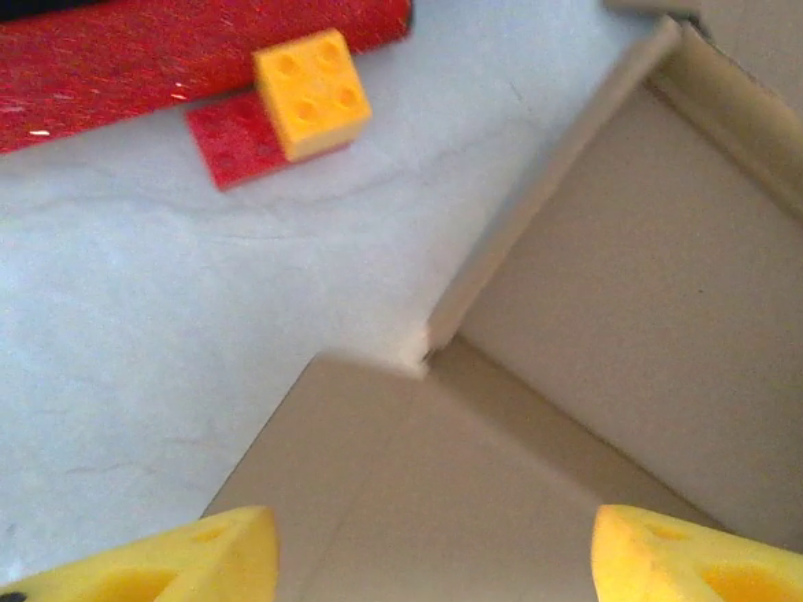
tip-to-small red plate at pixel [226, 141] offset: Left 8.5 cm; up 4.5 cm; forward 16.5 cm
left or right from the fingertips to the paper box at pixel [659, 316]: Right
Up/down (gripper camera) from the gripper's centerline to the yellow brick at pixel [315, 110]: Up
the yellow brick at pixel [315, 110] lateral side vs the fingertips: Left
